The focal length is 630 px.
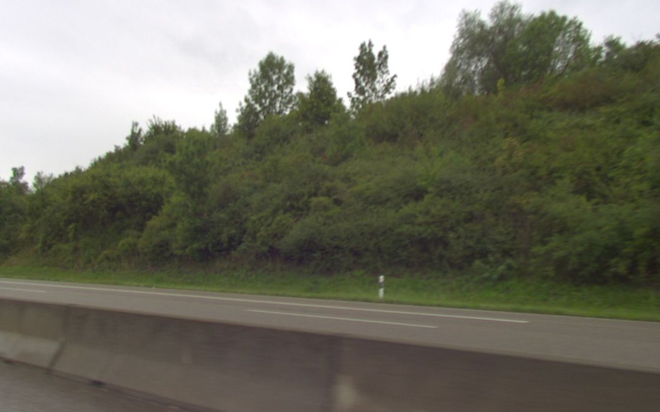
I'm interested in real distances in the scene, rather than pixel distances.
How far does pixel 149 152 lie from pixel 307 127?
19.6m

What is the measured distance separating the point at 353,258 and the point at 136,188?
2105 centimetres

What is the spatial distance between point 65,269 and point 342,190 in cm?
2592

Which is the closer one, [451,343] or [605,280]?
[451,343]

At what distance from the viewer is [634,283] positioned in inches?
935

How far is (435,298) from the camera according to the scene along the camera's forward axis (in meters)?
26.2

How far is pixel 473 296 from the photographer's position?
26143 mm

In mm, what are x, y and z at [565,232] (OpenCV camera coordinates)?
(9836, 1115, 27632)

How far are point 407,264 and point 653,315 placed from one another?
38.6ft

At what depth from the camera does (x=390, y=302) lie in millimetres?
24684

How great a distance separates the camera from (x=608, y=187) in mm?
25521

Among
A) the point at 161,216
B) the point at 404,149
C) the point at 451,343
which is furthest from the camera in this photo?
the point at 161,216

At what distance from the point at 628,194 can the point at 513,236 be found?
5206mm

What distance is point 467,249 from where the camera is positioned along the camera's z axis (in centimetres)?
2864

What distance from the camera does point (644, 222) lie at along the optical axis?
77.4 ft

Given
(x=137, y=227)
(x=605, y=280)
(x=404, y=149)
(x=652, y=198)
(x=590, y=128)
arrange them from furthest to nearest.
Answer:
(x=137, y=227), (x=404, y=149), (x=590, y=128), (x=605, y=280), (x=652, y=198)

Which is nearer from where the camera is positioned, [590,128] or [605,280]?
[605,280]

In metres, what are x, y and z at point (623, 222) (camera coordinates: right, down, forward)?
(10.58, 0.61, 23.98)

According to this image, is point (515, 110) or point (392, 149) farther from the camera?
point (392, 149)

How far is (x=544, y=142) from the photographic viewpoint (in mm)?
35387

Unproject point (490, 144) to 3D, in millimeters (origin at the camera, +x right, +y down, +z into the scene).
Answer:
(8861, -3310, 36258)

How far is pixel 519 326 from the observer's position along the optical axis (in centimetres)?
1614

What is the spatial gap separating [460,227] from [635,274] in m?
7.53
